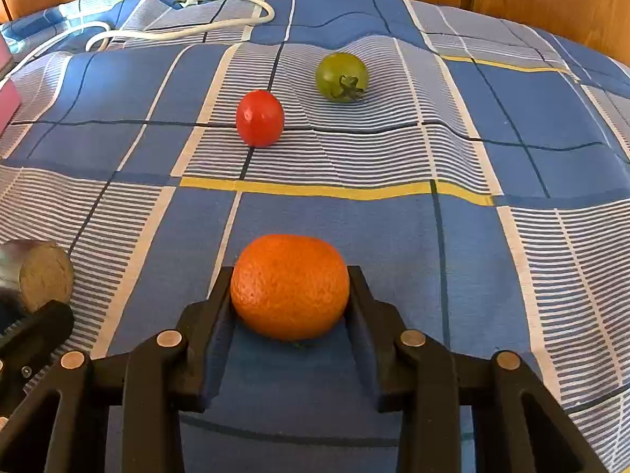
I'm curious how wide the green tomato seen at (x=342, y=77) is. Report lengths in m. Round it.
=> Approximately 0.03 metres.
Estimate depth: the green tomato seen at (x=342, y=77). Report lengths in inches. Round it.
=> Approximately 7 inches.
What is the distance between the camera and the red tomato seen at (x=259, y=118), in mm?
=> Approximately 163 millimetres.
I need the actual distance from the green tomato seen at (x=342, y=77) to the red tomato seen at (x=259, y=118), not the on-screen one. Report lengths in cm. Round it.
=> Approximately 6 centimetres.
